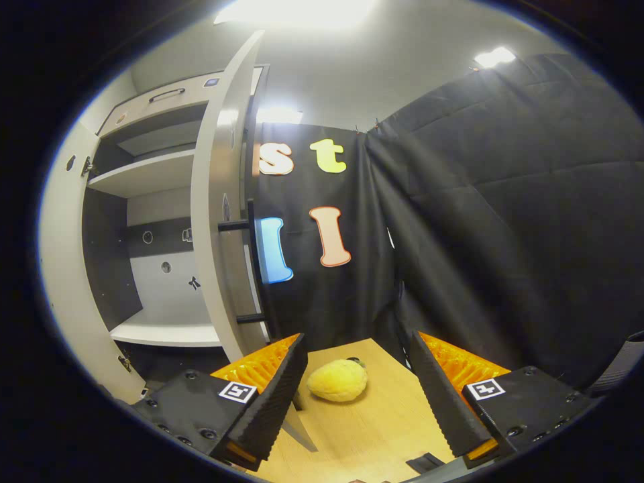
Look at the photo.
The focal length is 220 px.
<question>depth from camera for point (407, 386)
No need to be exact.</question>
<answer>0.51 m</answer>
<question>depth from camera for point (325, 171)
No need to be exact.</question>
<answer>1.10 m</answer>
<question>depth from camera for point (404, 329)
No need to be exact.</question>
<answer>0.97 m</answer>
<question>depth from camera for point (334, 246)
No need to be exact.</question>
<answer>1.02 m</answer>
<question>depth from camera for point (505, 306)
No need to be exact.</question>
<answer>0.48 m</answer>
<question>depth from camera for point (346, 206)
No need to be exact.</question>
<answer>1.10 m</answer>
